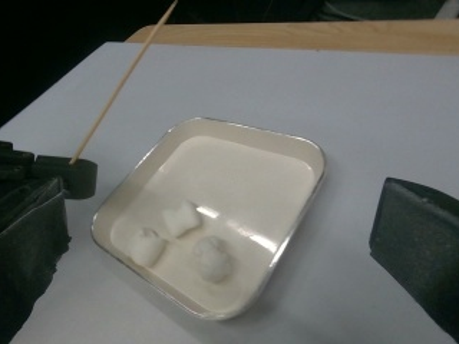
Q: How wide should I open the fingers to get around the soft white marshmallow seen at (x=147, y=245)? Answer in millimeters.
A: approximately 22 millimeters
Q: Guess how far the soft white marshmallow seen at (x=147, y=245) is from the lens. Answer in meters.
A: approximately 0.228 meters
